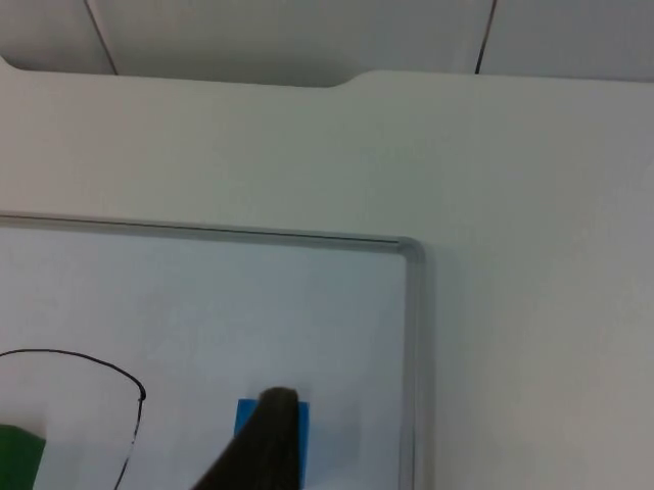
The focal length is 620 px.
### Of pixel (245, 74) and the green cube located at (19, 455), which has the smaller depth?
green cube located at (19, 455)

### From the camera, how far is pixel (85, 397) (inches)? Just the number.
19.2

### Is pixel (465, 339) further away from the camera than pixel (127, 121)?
No

